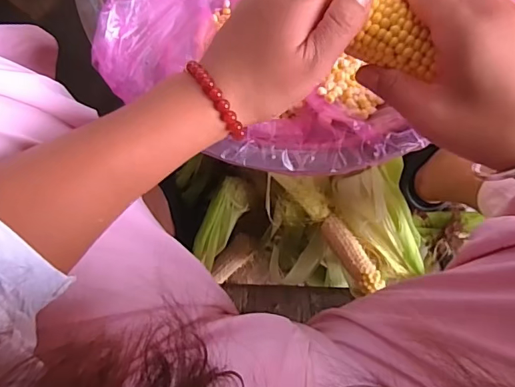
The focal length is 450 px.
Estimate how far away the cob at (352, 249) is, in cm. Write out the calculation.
Edges: (328, 215), (374, 292)
Real span ≈ 11.4 cm
Span in the image = √((374 - 328)² + (292 - 215)²) = 90 px
Distance = focal length × real span / span in the image = 450 × 11.4 / 90 = 57.0 cm
